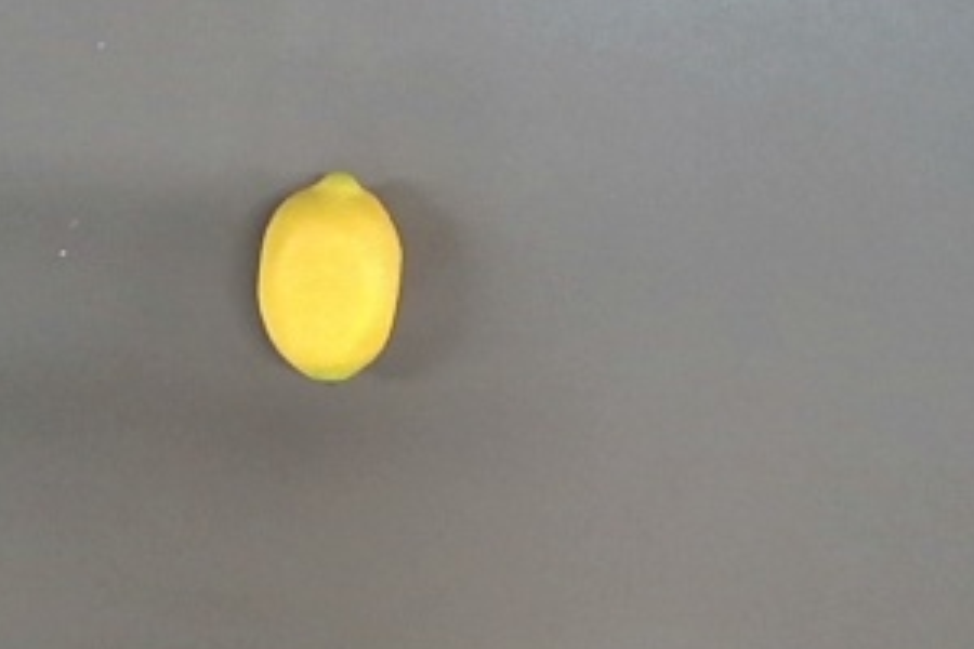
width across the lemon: 61 millimeters
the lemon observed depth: 531 millimeters
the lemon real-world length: 90 millimeters
